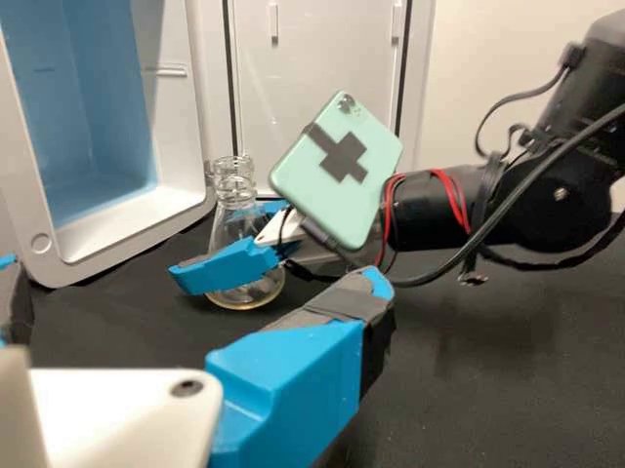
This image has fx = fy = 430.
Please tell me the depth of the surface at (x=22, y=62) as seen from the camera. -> 57.4 cm
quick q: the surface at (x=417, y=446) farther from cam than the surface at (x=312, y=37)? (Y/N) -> N
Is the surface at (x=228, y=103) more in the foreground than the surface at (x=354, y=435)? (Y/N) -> N
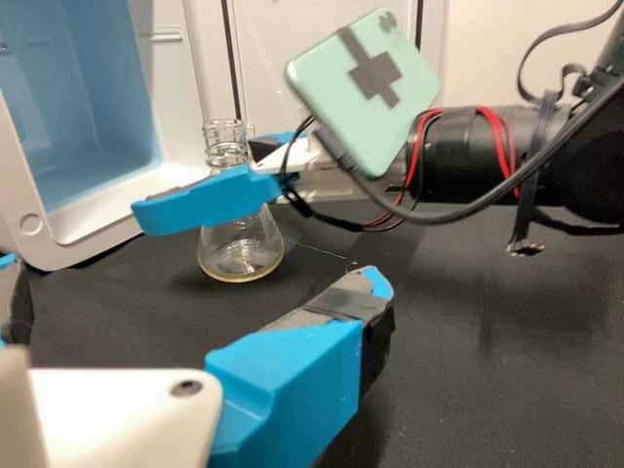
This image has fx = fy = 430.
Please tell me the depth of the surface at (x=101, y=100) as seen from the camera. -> 62.6 cm
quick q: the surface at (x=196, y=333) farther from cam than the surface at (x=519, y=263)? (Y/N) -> N
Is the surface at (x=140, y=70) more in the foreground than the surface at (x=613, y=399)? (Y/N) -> N
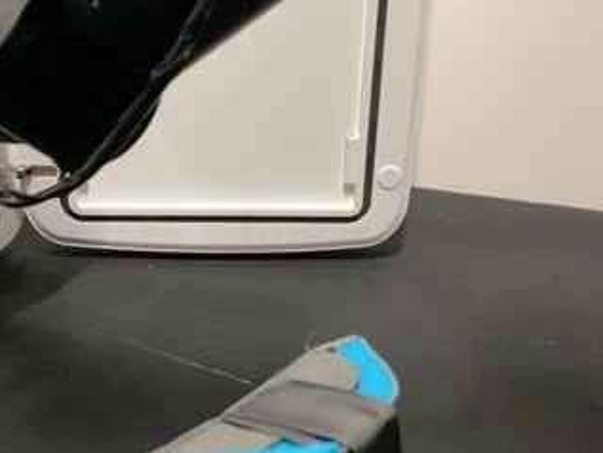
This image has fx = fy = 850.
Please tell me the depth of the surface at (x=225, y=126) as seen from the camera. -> 57.8 cm
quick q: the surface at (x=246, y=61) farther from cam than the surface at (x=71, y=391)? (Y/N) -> Y
